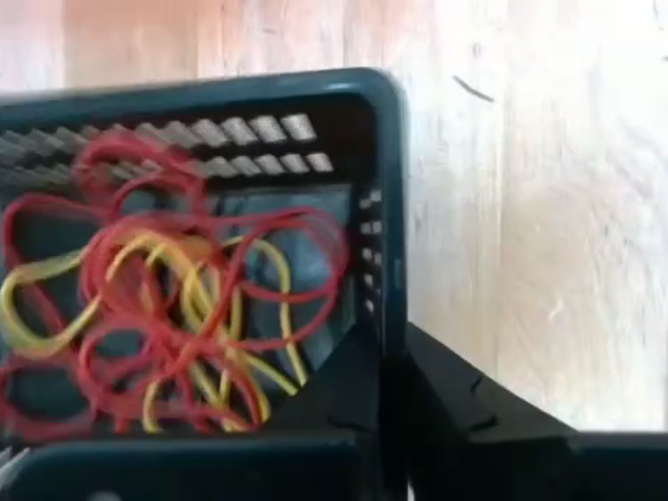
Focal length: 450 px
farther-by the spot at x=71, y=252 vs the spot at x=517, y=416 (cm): 8.9
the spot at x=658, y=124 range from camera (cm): 12.6
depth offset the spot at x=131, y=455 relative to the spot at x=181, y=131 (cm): -6.6
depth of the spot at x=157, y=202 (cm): 14.4
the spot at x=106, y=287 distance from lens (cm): 14.3
